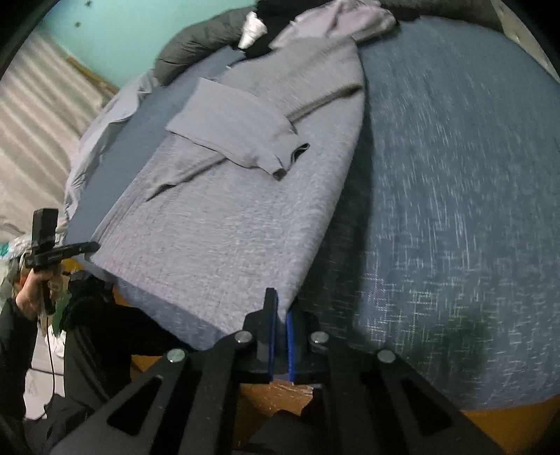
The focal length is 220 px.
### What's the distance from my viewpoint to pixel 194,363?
6.6 centimeters

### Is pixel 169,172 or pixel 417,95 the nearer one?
pixel 417,95

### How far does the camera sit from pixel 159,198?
36.4 centimeters

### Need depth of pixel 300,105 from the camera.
28.9 centimeters

